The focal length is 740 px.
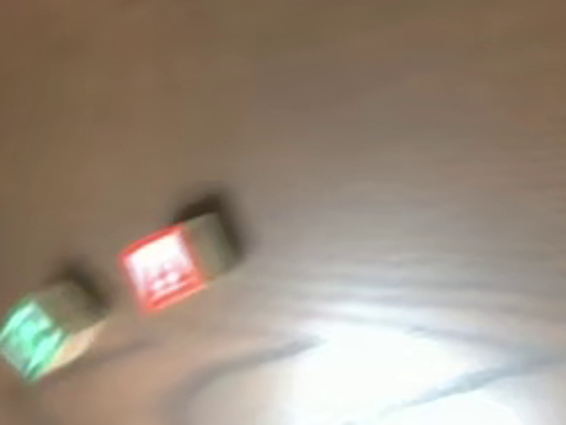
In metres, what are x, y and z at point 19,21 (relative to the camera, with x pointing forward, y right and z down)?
(0.382, -0.125, -0.092)

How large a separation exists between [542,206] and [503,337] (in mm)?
58

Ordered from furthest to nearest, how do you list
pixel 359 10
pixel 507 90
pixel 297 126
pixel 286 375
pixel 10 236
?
1. pixel 10 236
2. pixel 286 375
3. pixel 297 126
4. pixel 359 10
5. pixel 507 90

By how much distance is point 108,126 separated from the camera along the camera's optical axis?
1.213ft

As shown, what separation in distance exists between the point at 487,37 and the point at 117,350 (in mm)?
238

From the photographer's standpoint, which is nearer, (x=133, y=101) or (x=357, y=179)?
(x=357, y=179)

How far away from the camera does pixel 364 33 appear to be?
30.8cm

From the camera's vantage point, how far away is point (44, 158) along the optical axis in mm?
389

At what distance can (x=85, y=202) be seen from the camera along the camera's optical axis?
1.257 ft

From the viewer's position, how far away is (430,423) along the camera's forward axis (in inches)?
12.71

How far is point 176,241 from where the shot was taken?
1.088 feet

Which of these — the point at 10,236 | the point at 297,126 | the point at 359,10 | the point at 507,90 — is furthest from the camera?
the point at 10,236

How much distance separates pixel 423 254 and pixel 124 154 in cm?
15.3

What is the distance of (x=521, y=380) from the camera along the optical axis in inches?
11.88

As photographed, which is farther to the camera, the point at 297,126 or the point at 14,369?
the point at 14,369

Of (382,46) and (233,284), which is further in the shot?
(233,284)

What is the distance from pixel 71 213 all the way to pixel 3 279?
6.0cm

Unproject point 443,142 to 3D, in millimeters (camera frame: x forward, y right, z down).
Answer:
(300, 67, -29)

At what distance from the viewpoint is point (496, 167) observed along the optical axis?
293 millimetres

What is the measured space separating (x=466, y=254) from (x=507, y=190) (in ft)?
0.11

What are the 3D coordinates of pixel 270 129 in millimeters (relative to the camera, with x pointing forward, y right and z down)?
(333, -4, -37)

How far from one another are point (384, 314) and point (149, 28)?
0.17m

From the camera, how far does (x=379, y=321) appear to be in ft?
1.07
